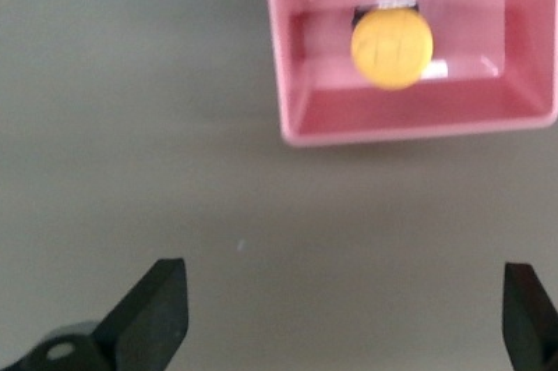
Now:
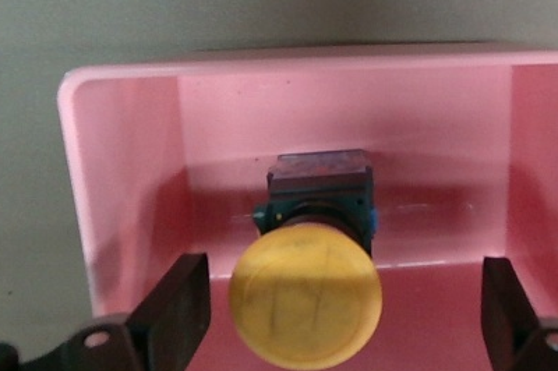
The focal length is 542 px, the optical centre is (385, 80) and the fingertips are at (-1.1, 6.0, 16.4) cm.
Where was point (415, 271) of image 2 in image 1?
[447, 82]
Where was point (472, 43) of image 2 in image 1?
out of view
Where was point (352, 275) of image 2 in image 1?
[418, 29]
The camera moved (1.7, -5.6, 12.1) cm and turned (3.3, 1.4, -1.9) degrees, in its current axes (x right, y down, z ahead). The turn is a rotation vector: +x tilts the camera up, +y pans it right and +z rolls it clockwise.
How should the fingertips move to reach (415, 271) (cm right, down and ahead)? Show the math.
Match in image 1: (447, 82)
Lens distortion: small
With the camera's turn undone = (447, 82) rotated by (-3.3, -1.4, 1.9) degrees = (433, 115)
Shift in y = 115 - 271 = -156 px
Pixels from centre = 115 - 80 = 35 px
Depth = (focal length * move down - pixels from centre * move ahead) / shift = (542 * (-5.6) - 35 * 12.1) / (-156) = (-3035.2 - 423.5) / (-156) = -3458.7 / (-156) = 22.2 cm
Right of the camera = (x - centre x) * depth / focal length = (415 - 385) * 22.2 / 542 = 1.2 cm
Down from the camera = (y - centre y) * depth / focal length = (271 - 80) * 22.2 / 542 = 7.8 cm
Offset = (right, down, depth) - fingertips = (1.2, 7.8, 22.2) - (-1.1, 6.0, 16.4) = (2.3, 1.8, 5.8) cm
Between the fingers? no
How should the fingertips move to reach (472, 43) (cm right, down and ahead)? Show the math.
Match in image 1: out of view, so can't triangulate
Depth ~ 20.0 cm
Right of the camera = (x - centre x) * depth / focal length = (472 - 385) * 20.0 / 542 = 3.2 cm
Down from the camera = (y - centre y) * depth / focal length = (43 - 80) * 20.0 / 542 = -1.4 cm
Offset = (right, down, depth) - fingertips = (3.2, -1.4, 20.0) - (-1.1, 6.0, 16.4) = (4.3, -7.4, 3.6) cm
Between the fingers? no
